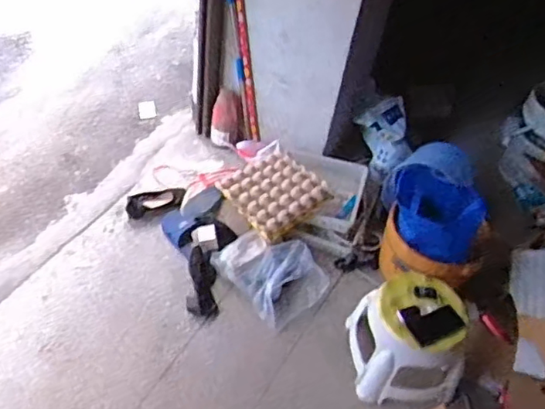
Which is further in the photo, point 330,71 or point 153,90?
point 153,90

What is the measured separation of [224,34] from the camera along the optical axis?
2.112 m

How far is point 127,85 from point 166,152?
561 mm

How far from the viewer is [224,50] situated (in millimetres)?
2157

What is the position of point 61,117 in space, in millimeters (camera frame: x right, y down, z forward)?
(-943, -390, 2525)

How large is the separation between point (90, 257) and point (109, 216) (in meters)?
0.197

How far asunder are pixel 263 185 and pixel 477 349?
889 mm

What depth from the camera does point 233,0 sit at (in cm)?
202.1

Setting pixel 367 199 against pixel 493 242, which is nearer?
pixel 493 242

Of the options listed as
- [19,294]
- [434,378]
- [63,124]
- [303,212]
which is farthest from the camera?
[63,124]

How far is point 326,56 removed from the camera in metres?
2.002

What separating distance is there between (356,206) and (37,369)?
1.193 meters

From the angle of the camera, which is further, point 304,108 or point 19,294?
point 304,108

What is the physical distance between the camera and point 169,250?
1.971 m

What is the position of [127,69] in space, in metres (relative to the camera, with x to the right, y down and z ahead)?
(-0.724, -0.670, 2.830)

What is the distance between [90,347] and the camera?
1719mm

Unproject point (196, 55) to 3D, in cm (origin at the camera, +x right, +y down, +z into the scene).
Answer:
(-29.5, -58.1, 222.1)

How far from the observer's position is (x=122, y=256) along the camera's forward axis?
1.947 meters

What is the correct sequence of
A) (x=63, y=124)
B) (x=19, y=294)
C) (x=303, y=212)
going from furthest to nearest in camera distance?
(x=63, y=124) → (x=303, y=212) → (x=19, y=294)

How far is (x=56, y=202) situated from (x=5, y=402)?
811mm

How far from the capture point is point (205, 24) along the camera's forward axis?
83.23 inches

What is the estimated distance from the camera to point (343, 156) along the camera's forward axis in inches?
89.66

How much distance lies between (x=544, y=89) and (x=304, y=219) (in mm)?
991
